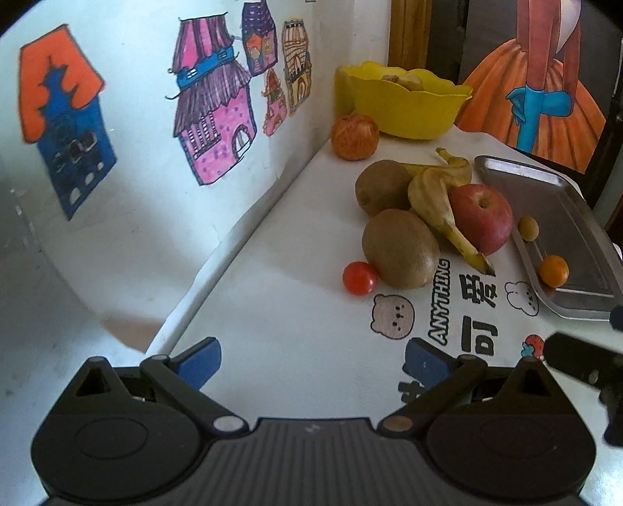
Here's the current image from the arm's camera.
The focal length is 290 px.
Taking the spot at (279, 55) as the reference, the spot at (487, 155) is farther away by 17 centimetres.
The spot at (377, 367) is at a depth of 17 centimetres.
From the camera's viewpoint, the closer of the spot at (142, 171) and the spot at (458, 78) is the spot at (142, 171).
